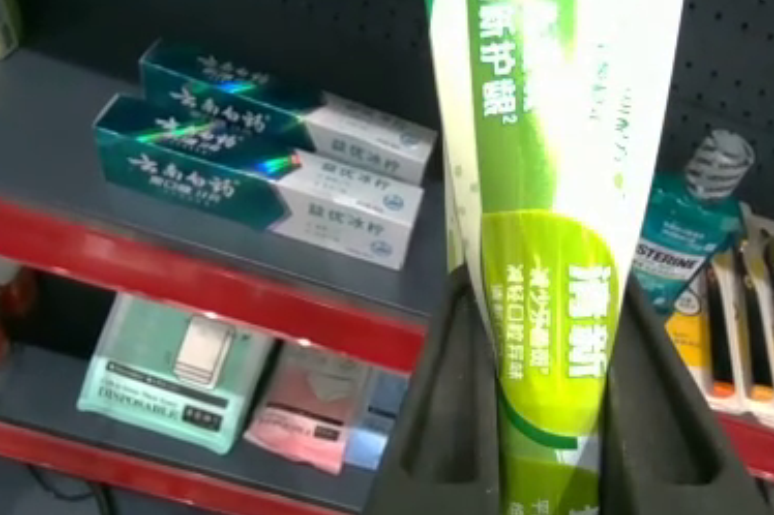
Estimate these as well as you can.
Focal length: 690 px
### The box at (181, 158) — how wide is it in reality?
2.4 inches

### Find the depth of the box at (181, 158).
17.7 inches

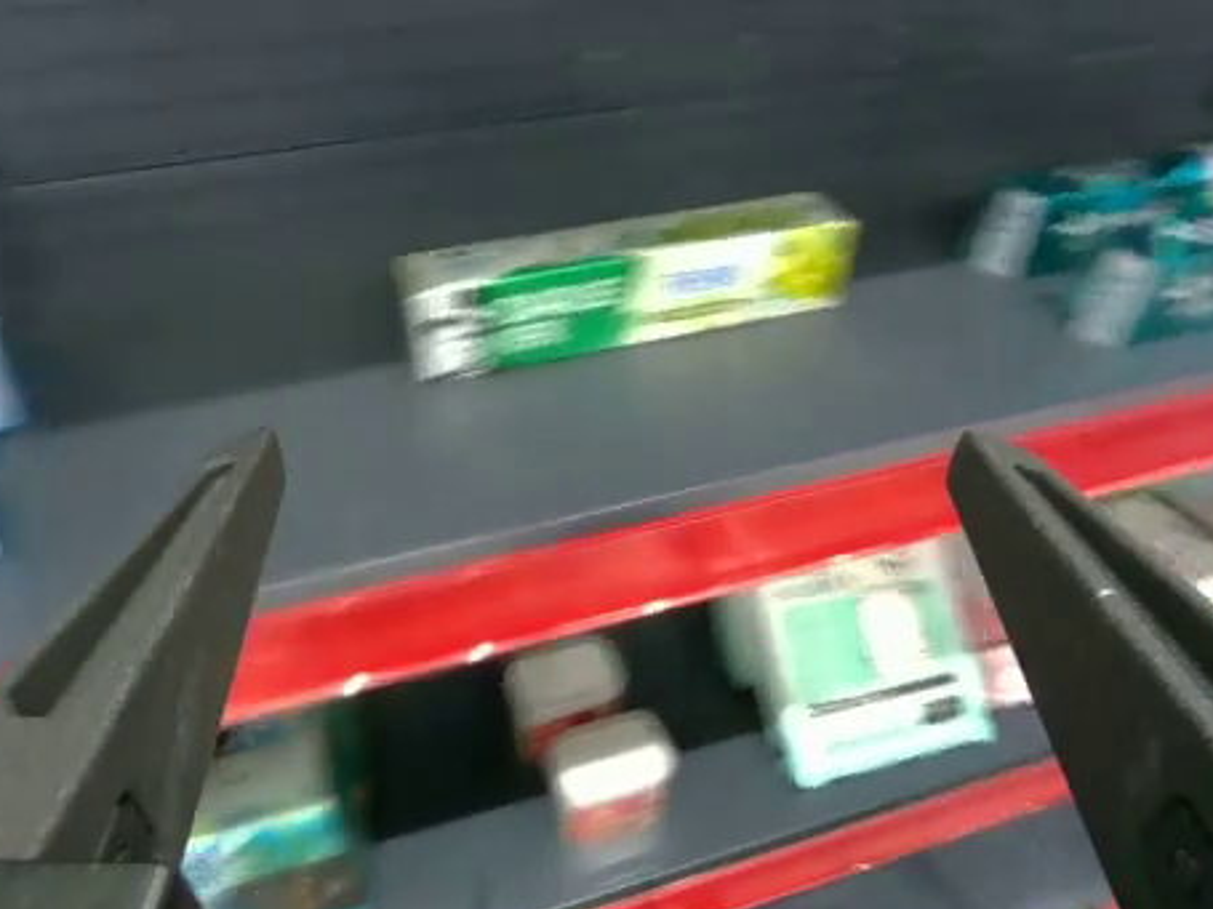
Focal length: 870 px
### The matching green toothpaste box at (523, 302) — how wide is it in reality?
2.3 inches

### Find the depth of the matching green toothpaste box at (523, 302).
16.0 inches

